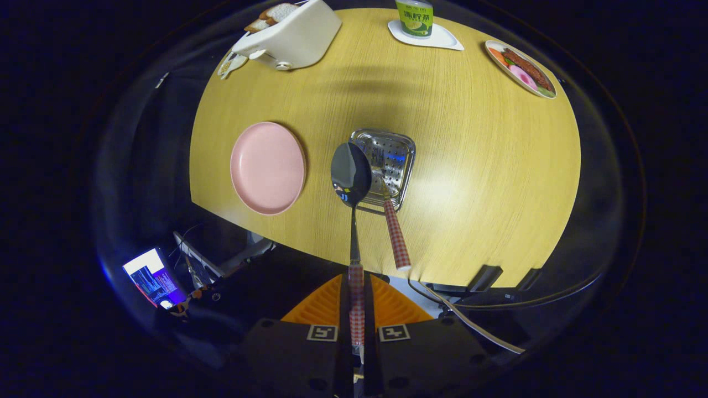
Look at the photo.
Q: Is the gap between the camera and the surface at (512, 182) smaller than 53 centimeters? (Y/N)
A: Y
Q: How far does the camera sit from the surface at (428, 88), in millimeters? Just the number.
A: 223
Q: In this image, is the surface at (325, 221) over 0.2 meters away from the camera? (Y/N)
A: Y
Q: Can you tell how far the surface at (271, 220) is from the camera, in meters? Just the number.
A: 0.377
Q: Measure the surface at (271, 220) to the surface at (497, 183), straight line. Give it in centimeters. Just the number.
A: 46.0
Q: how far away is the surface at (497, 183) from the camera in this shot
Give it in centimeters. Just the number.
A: 23.9
